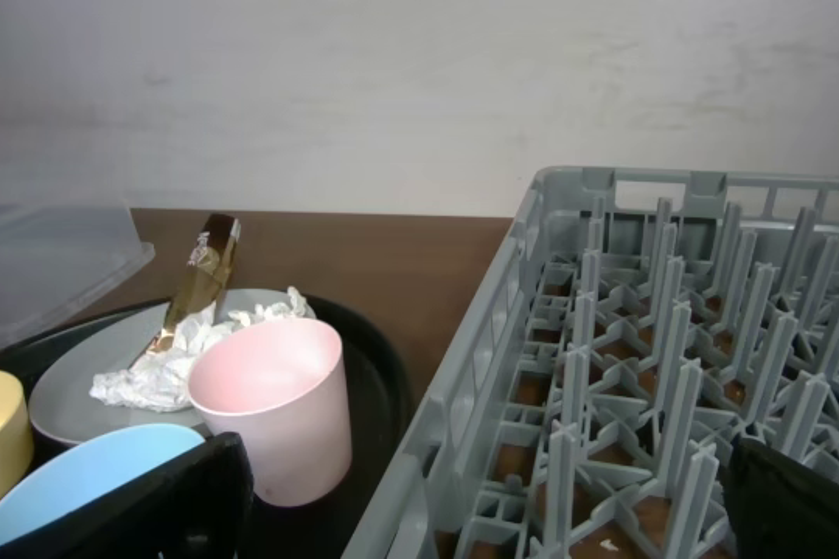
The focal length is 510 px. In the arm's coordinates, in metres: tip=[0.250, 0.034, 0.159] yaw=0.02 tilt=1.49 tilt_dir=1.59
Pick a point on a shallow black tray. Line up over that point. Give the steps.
Shallow black tray: pixel (308, 530)
Spot straight below the gripper: below the image
Error right in the image: about -0.103 m
Error up in the image: about 0.103 m
Image right, in the arm's axes = (cos(yaw), sin(yaw)) = (cos(0.02), sin(0.02)) = (1.000, 0.020)
Image up, in the arm's axes = (-sin(yaw), cos(yaw)) = (-0.020, 1.000)
Move = error right * image right + error up * image up = -0.103 * (1.000, 0.020) + 0.103 * (-0.020, 1.000) = (-0.105, 0.101) m
Target = tip + move = (0.250, 0.034) + (-0.105, 0.101) = (0.145, 0.135) m
Length of the move = sqrt((-0.105)^2 + 0.101^2) = 0.146 m
Lined up before moving (within 0.02 m)? 0.146 >= 0.02, so no
